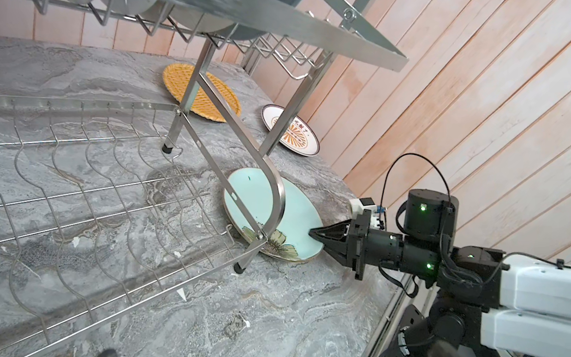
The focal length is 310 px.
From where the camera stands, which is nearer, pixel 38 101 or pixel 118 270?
pixel 118 270

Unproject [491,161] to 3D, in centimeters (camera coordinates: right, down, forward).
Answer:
(46.0, -3.4, 71.4)

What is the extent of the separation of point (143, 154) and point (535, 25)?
77.3 centimetres

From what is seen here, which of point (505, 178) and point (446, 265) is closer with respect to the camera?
point (446, 265)

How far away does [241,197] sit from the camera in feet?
1.797

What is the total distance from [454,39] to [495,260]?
19.19 inches

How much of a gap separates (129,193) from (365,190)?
0.635 metres

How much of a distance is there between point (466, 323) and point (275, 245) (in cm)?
29.5

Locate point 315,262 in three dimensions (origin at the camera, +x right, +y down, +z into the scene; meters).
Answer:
(0.053, 0.141, 0.556)

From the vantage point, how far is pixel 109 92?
1.772ft

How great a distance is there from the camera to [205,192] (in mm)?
512

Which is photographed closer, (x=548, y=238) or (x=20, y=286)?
(x=20, y=286)

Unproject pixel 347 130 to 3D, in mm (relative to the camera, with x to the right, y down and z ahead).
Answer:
(172, -124, 878)

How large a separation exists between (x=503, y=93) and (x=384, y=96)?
0.248 m

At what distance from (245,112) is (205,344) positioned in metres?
0.527

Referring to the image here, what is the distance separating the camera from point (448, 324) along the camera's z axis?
454 millimetres

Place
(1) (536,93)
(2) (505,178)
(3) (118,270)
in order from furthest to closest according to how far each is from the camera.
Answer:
1. (2) (505,178)
2. (1) (536,93)
3. (3) (118,270)

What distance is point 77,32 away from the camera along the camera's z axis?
0.582 metres

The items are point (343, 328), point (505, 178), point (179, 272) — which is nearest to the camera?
point (179, 272)

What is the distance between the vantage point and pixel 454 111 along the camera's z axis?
28.93 inches

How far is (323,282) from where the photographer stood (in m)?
0.533

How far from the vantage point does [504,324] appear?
0.413 metres

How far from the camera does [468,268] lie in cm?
43.5
